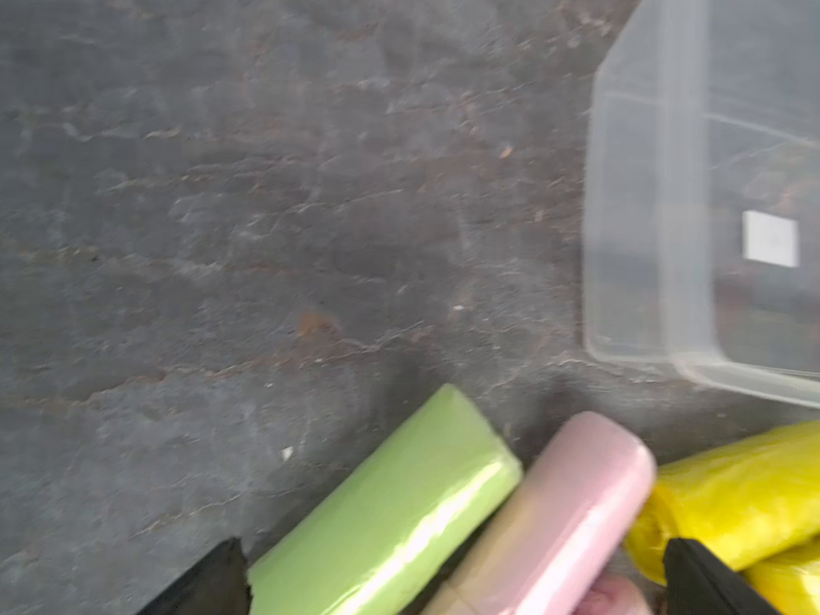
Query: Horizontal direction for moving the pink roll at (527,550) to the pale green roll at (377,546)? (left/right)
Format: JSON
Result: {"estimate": "left"}
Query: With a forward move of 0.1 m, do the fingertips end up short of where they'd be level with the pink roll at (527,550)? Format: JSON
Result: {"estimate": false}
